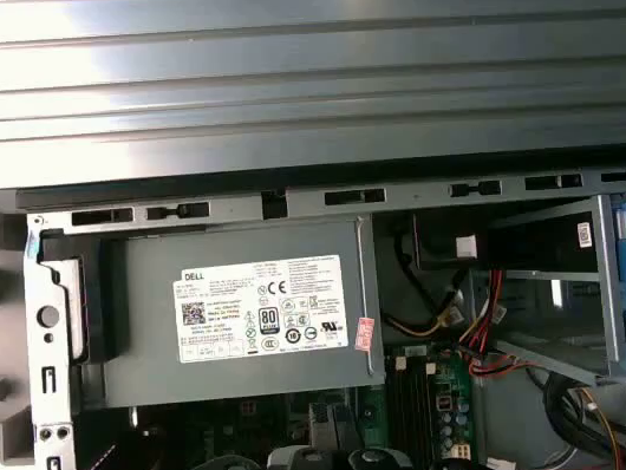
- What's the range from the camera to the labelled power supply at column 258, row 314 in centimeters?
= 21.2
- Is pixel column 80, row 0 nearer the camera than pixel column 201, row 265, or is it the reverse?
= pixel column 201, row 265
- Estimate how far the labelled power supply at column 258, row 314 lies from pixel column 80, row 0 in the physical scene. In centimeters, please.
= 32.3
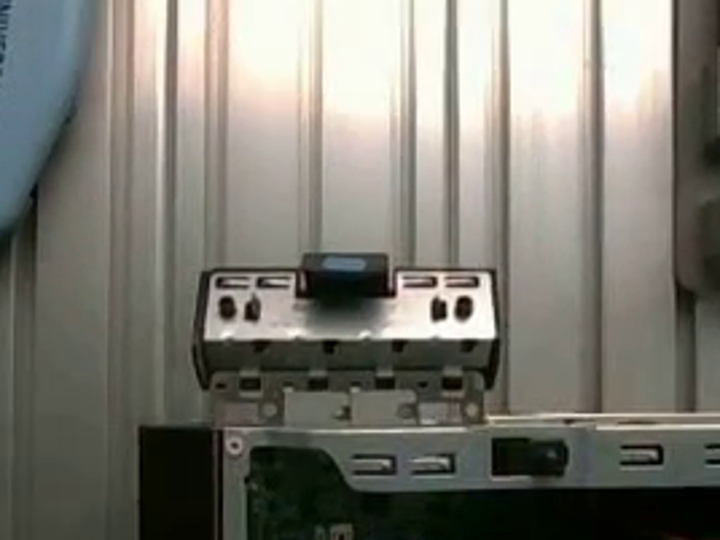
- What's the range from the camera to the small bracket at column 342, row 315 in centimeters?
= 31.6
- Estimate how far pixel column 216, row 302 lies from the small bracket at column 342, row 315 in the physical scene. In centimeters, please.
= 3.8
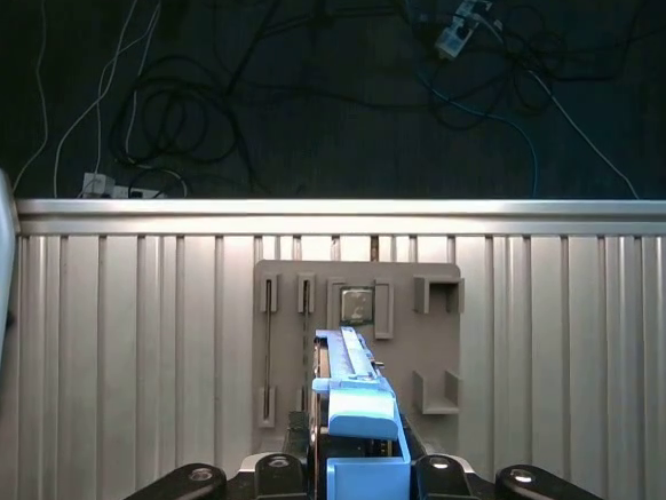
- What's the range from the camera to pixel column 245, row 121 in centimeters?
= 128.0
- Estimate how far pixel column 294, row 163 lies from pixel column 541, row 139 in the physical scene. In centimeters, please.
= 71.6
